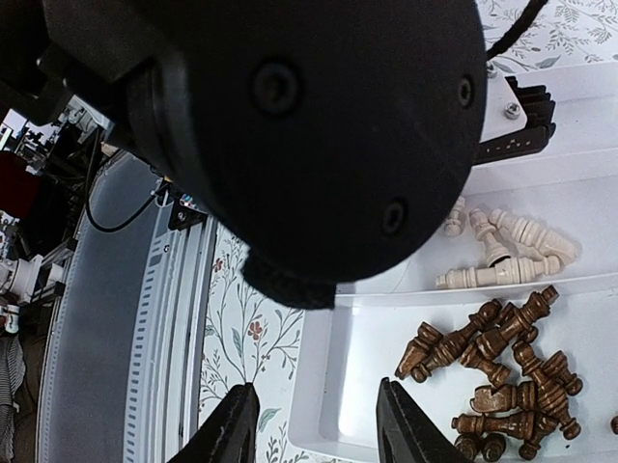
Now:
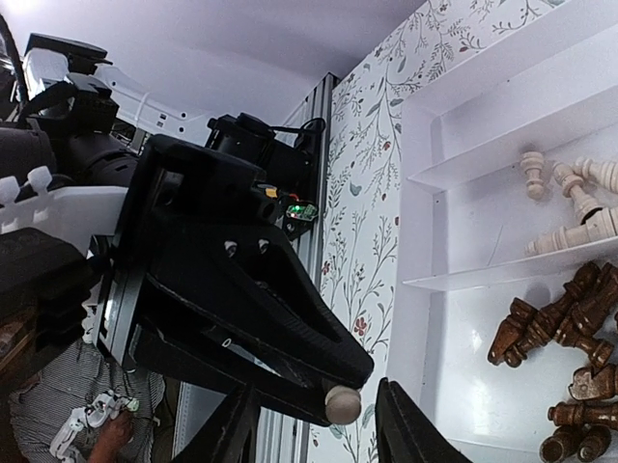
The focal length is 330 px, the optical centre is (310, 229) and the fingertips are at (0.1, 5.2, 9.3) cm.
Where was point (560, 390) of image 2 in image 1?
[459, 404]
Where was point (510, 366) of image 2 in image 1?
[416, 381]
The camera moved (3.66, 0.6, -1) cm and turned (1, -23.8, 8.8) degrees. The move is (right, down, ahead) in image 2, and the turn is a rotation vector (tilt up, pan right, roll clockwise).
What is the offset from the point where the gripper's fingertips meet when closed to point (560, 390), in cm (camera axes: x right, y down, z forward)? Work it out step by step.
In image 1: (459, 404)
Lens distortion: too large to triangulate
Depth ≈ 12.0 cm
Right of the camera ≈ 12.7 cm
Down from the camera ≈ 8.2 cm
From the fingertips = (right, down, depth) − fingertips = (12.7, 8.2, 12.0) − (0.1, 5.2, 9.3) = (12.6, 3.0, 2.7) cm
Would the fingertips close on that exact spot? no
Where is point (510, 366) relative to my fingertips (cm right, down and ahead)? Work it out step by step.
In image 1: (416, 381)
Lens distortion: too large to triangulate
Depth ≈ 14.2 cm
Right of the camera ≈ 10.6 cm
Down from the camera ≈ 7.2 cm
From the fingertips = (right, down, depth) − fingertips = (10.6, 7.2, 14.2) − (0.1, 5.2, 9.3) = (10.5, 2.0, 4.9) cm
Would the fingertips close on that exact spot? no
